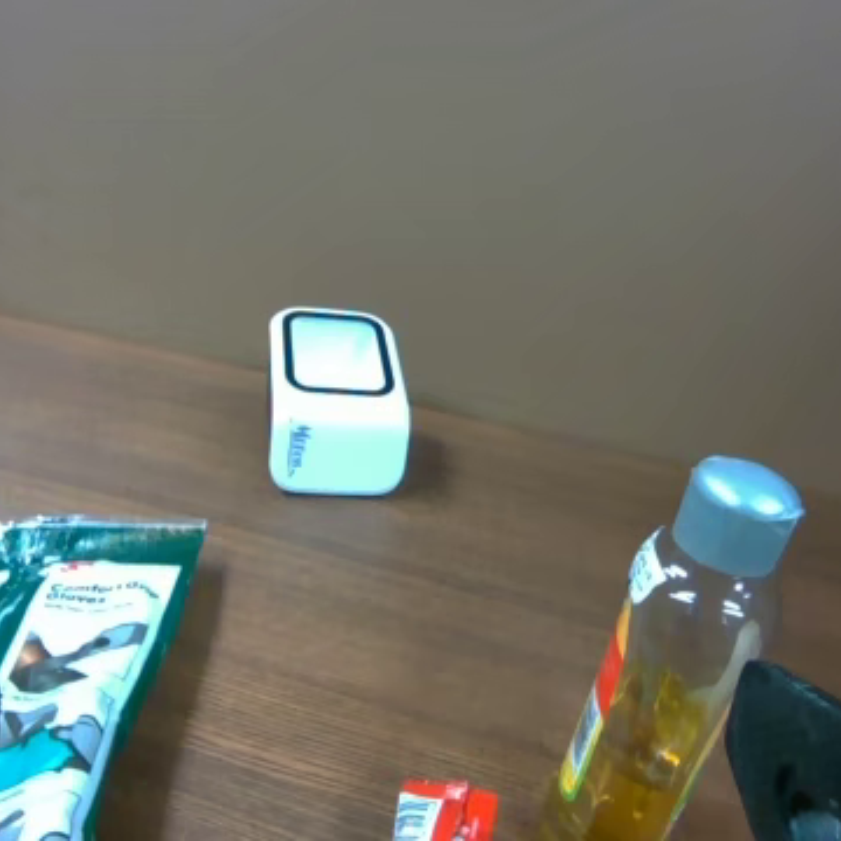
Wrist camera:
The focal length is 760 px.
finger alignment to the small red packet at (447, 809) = 3 cm right, 15 cm down
